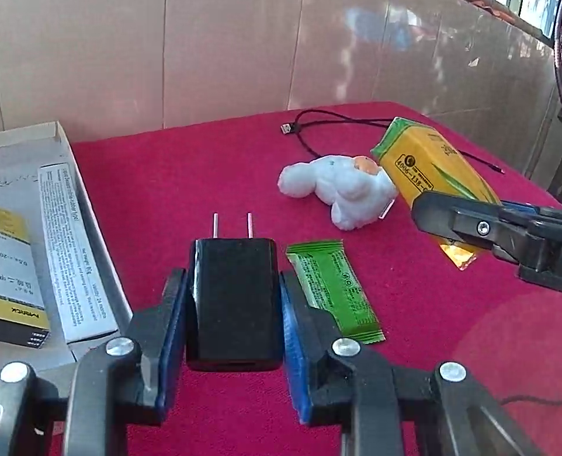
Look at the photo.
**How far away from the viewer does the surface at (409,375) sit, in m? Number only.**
0.081

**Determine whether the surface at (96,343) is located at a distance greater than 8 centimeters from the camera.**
yes

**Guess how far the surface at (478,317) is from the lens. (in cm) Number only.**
26.2

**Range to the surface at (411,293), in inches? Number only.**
10.8

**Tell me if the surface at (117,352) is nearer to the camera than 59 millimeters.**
no

